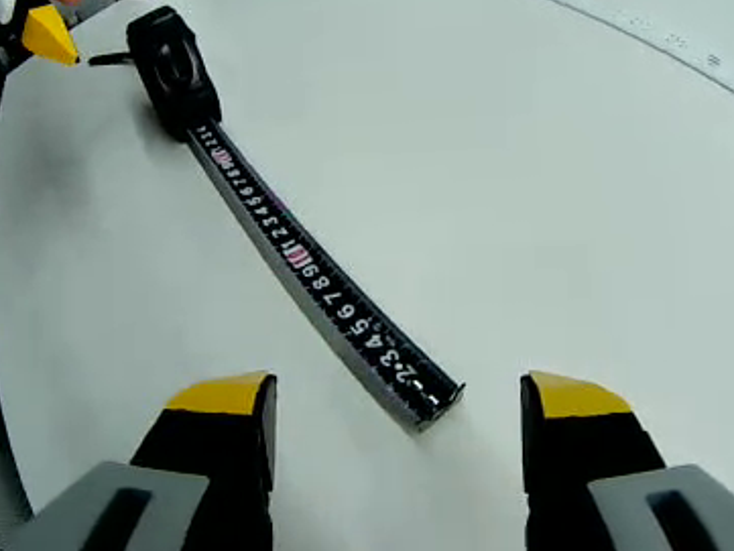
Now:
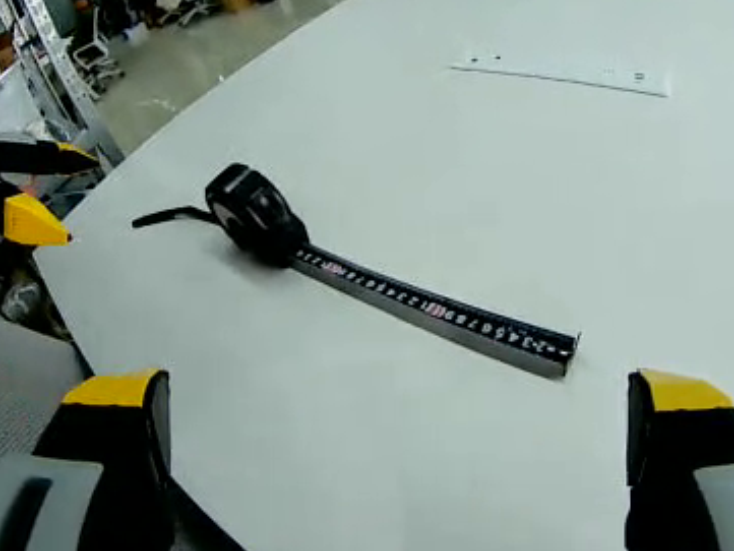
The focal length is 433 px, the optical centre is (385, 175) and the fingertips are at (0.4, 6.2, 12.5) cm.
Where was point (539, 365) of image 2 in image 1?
[391, 403]
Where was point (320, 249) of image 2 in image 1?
[223, 132]
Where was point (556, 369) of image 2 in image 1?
[412, 418]
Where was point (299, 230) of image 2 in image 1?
[210, 101]
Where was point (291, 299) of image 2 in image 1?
[171, 179]
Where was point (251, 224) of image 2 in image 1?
[154, 77]
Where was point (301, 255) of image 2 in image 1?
[201, 131]
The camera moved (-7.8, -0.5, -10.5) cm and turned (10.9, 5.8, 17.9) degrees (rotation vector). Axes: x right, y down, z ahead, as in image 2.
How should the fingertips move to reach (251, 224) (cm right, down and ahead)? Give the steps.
Match in image 1: (154, 77)
Lens distortion: too large to triangulate
Depth ≈ 35.9 cm
Right of the camera ≈ -11.6 cm
Down from the camera ≈ 4.2 cm
Offset = (right, down, depth) - fingertips = (-11.6, 4.2, 35.9) - (0.4, 6.2, 12.5) = (-12.0, -2.0, 23.4) cm
Would the fingertips close on that exact spot? no
